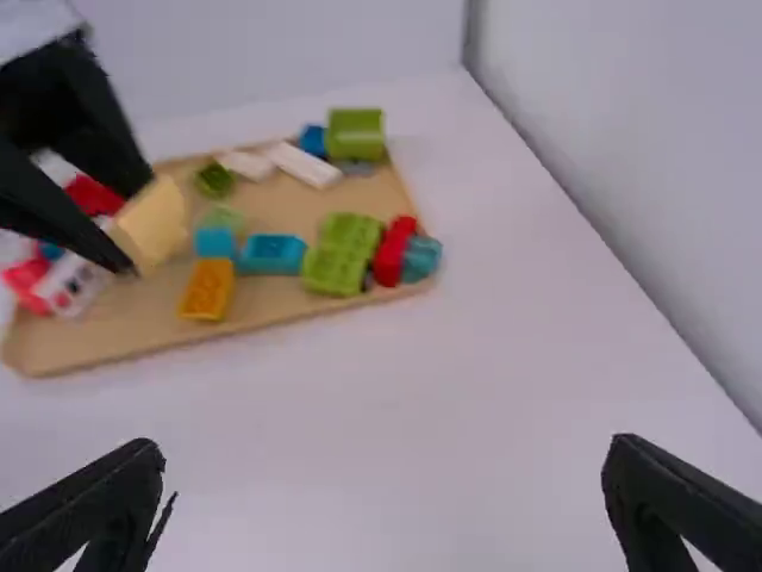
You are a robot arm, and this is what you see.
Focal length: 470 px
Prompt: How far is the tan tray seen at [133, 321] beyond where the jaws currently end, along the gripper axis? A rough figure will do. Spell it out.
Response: Two hundred eighty-four millimetres.

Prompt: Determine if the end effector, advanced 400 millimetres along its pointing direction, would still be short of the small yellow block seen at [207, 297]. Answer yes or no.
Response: No.

